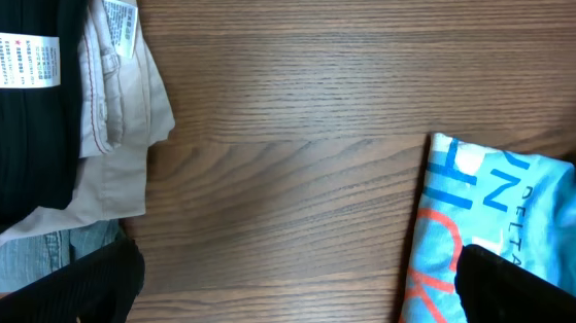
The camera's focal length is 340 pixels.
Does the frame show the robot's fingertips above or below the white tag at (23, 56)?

below

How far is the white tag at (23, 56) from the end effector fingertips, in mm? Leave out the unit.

167

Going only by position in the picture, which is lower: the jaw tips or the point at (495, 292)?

the point at (495, 292)

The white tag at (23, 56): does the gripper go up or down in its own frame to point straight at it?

up

